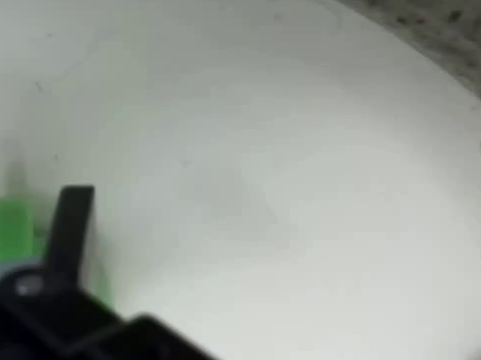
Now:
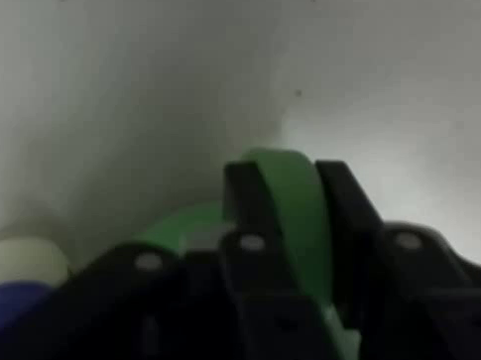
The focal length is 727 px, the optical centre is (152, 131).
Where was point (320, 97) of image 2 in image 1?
[69, 155]
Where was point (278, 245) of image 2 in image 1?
on the gripper
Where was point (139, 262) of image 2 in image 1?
on the gripper
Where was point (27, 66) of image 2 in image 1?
out of view
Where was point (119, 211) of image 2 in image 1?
out of view
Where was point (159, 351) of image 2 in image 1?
on the gripper
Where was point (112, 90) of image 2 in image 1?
out of view
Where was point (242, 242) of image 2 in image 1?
on the gripper
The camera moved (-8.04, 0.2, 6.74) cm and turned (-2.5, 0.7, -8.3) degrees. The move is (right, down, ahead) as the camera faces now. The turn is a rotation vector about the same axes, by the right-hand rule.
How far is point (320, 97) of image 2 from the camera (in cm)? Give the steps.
Same point in image 1: (69, 155)
Lens distortion: small
With the camera's turn undone = (69, 155) rotated by (2.5, -0.7, 8.3) degrees = (60, 111)
Disparity in x = 60 - 320 = -260 px
Pixels from centre = 60 - 152 = -92 px
Depth = (focal length * move right - pixels from centre * move ahead) / disparity = (727 * (-8.04) - (-92) * 6.74) / (-260) = (-5845.08 - (-620.08)) / (-260) = -5225 / (-260) = 20.1 cm
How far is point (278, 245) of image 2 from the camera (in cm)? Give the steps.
Same point in image 1: it moves with the camera, so can't triangulate
Depth: about 12.7 cm
